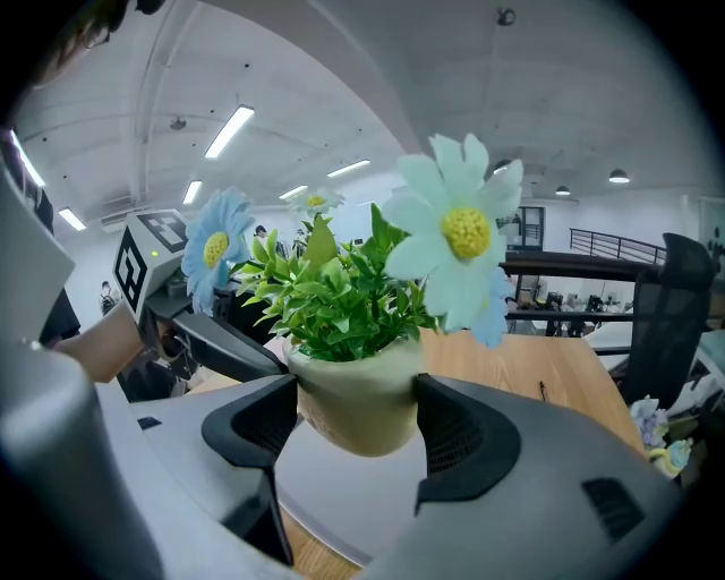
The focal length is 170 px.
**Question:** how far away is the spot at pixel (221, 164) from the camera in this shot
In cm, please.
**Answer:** 308.1

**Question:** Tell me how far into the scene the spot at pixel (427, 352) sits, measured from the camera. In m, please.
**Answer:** 0.491

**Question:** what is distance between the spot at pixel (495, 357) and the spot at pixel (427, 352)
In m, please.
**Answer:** 0.205

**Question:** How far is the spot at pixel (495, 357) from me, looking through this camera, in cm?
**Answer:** 40.5

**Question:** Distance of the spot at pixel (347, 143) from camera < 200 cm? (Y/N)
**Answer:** N

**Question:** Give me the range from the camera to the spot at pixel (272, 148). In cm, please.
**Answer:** 326.7

